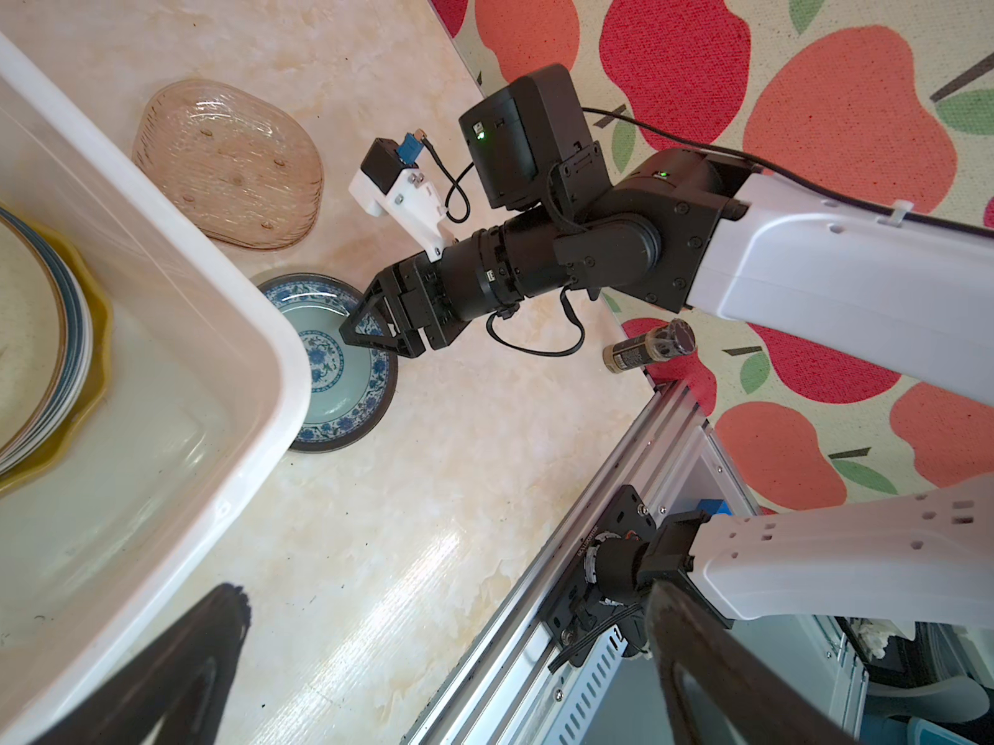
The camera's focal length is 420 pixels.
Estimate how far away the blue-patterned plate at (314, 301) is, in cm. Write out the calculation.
Actual size ≈ 15.1 cm
Opposite edges: (318, 274), (351, 443)
Size in the image = sqrt((351 - 318)^2 + (443 - 274)^2) = 172 px
Depth = focal length * actual size / size in the image = 420 * 15.1 / 172 = 36.9 cm
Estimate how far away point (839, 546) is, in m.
0.266
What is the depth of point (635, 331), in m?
0.664
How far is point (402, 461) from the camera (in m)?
0.402
